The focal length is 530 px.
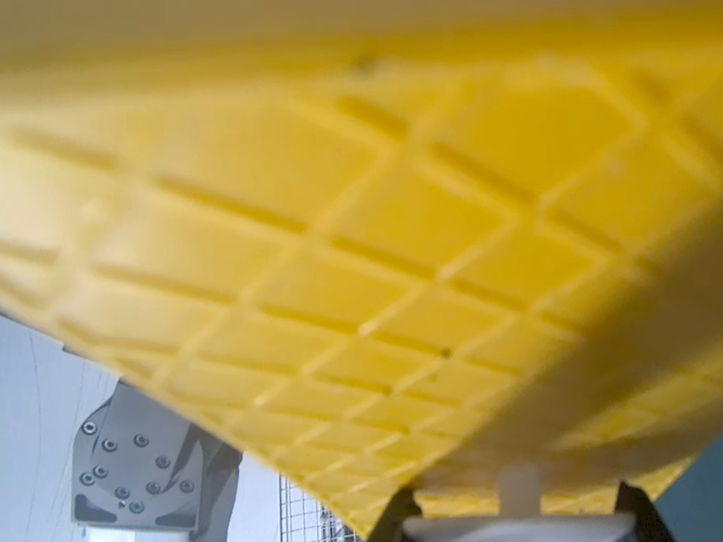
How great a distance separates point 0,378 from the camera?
3.096 ft

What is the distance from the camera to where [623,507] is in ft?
0.267

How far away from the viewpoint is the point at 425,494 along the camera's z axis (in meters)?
0.113

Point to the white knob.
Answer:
[522, 534]

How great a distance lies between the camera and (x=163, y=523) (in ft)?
1.020

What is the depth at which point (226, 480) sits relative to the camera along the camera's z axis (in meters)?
0.335

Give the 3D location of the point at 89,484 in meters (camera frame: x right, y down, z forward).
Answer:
(-0.124, 0.094, 0.309)

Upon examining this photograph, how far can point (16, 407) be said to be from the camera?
932 mm

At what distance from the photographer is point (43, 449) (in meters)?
0.916

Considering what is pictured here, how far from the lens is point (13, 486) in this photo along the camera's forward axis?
3.000ft
